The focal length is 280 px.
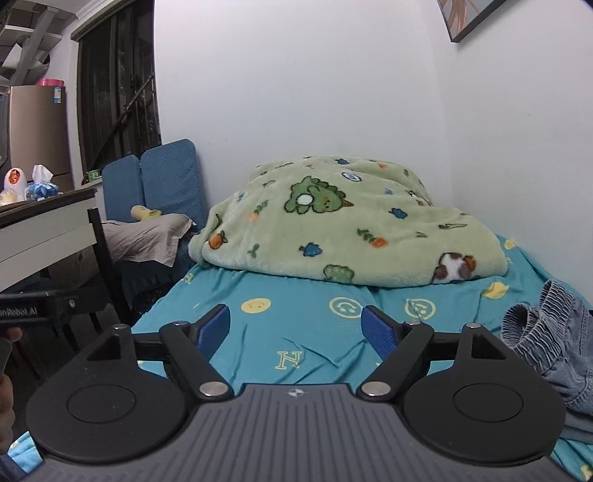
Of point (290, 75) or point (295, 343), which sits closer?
point (295, 343)

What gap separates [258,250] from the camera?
714mm

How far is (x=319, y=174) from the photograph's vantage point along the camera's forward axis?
2.842ft

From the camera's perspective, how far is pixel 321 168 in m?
0.915

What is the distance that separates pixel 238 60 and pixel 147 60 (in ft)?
2.427

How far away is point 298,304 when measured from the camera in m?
0.546

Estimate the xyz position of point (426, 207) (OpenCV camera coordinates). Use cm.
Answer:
(39.1, -10.1, 77.1)

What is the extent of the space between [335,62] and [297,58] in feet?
0.593

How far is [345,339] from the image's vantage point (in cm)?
42.4

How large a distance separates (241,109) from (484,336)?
1343 mm

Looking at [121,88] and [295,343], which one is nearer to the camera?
[295,343]

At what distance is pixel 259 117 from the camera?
1.196 meters

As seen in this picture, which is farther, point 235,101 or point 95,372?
point 235,101

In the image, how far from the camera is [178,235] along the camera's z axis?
1.021 metres

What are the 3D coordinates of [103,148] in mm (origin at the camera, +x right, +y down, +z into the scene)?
(-1297, -617, 1437)

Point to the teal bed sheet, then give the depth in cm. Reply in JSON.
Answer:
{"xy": [315, 348], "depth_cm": 40.2}

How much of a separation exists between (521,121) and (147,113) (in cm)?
178.0

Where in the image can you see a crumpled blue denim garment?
(548, 337)

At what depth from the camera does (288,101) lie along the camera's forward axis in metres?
1.157
